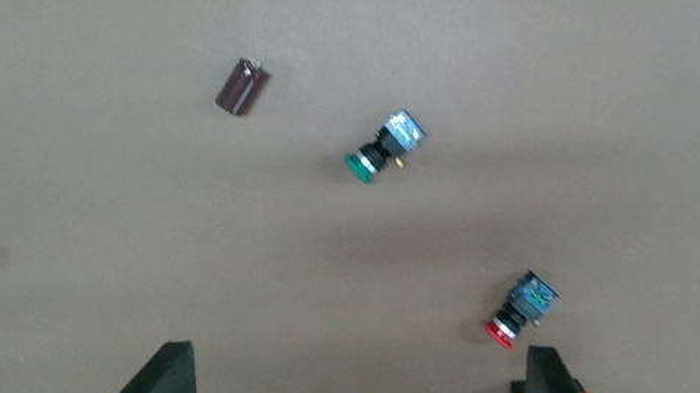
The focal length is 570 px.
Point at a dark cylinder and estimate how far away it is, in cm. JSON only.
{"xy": [240, 85], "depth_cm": 54.5}
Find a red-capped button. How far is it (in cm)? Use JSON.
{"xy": [520, 310], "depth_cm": 57.9}
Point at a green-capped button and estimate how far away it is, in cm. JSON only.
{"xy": [385, 146], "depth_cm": 55.6}
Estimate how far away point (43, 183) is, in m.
0.57
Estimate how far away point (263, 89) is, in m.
0.57
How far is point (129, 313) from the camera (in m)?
0.60
